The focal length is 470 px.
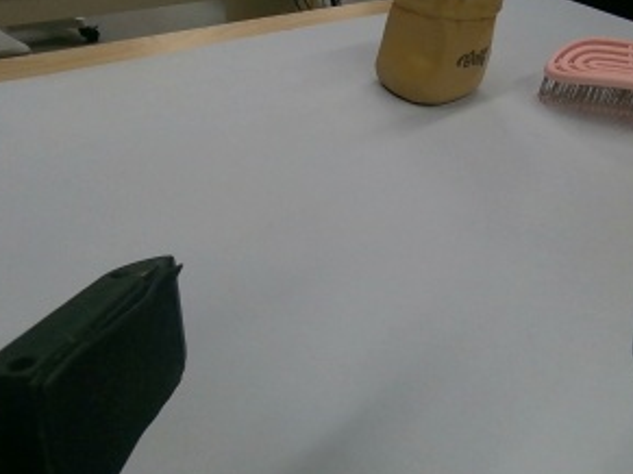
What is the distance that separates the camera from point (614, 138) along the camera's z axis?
0.315 metres

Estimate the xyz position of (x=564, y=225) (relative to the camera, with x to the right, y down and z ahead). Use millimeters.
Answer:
(133, -6, 241)

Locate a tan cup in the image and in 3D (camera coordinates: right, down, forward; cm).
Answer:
[438, 48], at (8.1, -12.5, 30.8)

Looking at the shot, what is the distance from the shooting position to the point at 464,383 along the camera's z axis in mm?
169

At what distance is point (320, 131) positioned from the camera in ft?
0.994

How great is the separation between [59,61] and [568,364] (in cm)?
38.6

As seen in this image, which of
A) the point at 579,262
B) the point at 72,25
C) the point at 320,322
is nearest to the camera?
the point at 320,322

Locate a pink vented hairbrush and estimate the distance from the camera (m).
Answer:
(627,75), 0.326 m

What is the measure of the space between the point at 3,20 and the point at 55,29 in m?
0.737

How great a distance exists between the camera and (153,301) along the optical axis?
0.079 m

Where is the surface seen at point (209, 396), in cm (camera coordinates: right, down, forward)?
(-3.6, 5.5, 16.5)

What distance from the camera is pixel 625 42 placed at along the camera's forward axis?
35.1cm

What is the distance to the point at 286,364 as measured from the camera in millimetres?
175

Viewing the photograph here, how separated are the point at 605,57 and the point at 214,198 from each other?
315mm

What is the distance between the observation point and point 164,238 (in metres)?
0.224

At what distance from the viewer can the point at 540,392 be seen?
16.6 cm

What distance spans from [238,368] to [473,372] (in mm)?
87

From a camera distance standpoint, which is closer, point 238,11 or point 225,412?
point 225,412

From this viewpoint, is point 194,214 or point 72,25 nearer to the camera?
point 194,214
